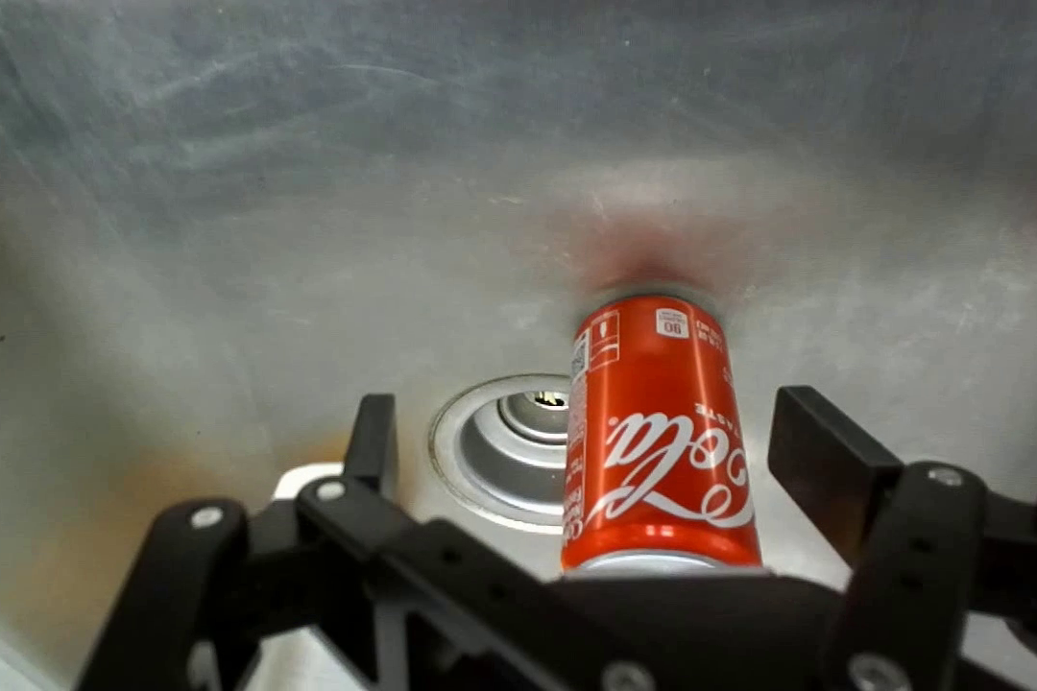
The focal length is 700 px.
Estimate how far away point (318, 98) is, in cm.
21.7
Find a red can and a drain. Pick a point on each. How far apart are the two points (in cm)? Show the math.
Red can: at (663, 433), depth ≈ 20.9 cm
Drain: at (495, 481), depth ≈ 37.0 cm
Offset in the image plane ≈ 6.2 cm
Depth offset = 37.0 - 20.9 = 16.1 cm
Straight-line distance = √(offset in the image plane² + depth offset²) = √(6.2² + 16.1²) = 17.3 cm
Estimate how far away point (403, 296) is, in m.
0.271
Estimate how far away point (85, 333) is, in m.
0.267
